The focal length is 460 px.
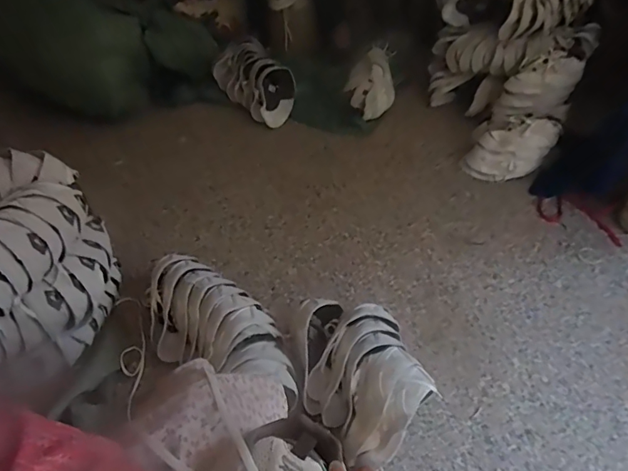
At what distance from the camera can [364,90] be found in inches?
64.33

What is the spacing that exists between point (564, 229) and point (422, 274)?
0.430m

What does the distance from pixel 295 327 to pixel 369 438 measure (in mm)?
270

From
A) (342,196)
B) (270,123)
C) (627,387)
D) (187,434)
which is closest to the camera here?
(187,434)

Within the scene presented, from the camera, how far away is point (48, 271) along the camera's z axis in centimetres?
84.0

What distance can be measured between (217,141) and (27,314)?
91.5 cm

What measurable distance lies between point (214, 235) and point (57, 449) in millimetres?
1026

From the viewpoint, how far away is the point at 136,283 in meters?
1.132

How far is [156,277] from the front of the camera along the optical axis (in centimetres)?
105.1

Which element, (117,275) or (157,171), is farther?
(157,171)

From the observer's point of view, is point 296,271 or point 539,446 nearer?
point 539,446

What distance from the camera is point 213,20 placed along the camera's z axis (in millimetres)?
2098

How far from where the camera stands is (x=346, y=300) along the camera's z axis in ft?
3.698

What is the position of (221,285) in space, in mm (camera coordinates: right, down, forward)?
(-201, 109, 985)

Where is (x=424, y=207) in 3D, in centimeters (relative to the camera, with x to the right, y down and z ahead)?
(31.0, -7.7, 134.6)

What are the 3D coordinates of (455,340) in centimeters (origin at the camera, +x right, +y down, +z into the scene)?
(31.3, 23.5, 104.0)

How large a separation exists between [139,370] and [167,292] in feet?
0.589

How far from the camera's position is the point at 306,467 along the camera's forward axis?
0.407m

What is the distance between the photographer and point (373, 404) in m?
0.804

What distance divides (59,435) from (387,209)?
3.748ft

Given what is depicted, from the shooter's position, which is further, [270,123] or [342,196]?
[270,123]

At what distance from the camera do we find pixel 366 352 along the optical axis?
0.867 metres

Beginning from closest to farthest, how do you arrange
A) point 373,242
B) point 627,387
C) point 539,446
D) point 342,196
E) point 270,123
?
1. point 539,446
2. point 627,387
3. point 373,242
4. point 342,196
5. point 270,123
